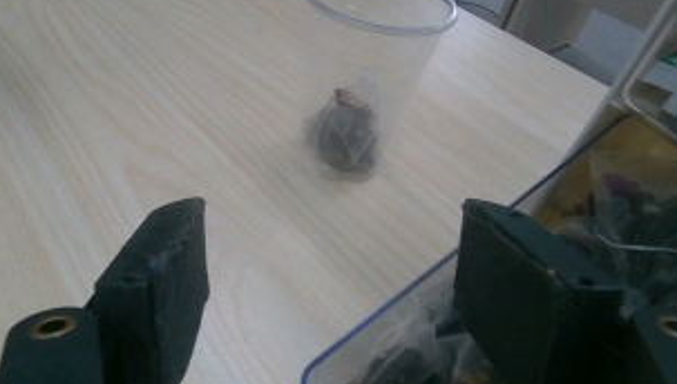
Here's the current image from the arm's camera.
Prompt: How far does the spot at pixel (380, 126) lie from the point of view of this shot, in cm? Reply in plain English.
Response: In camera coordinates, the spot at pixel (380, 126) has a depth of 24.5 cm.

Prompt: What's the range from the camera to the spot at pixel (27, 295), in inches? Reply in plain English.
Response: From the viewpoint of this photo, the spot at pixel (27, 295) is 7.3 in away.

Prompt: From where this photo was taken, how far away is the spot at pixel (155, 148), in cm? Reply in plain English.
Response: From the lens, the spot at pixel (155, 148) is about 26.0 cm away.

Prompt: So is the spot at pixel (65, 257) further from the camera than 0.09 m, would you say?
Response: Yes

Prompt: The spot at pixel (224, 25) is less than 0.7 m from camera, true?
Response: Yes

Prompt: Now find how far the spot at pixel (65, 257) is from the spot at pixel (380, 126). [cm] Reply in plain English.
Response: Going straight from the spot at pixel (380, 126) to the spot at pixel (65, 257) covers 15.9 cm.

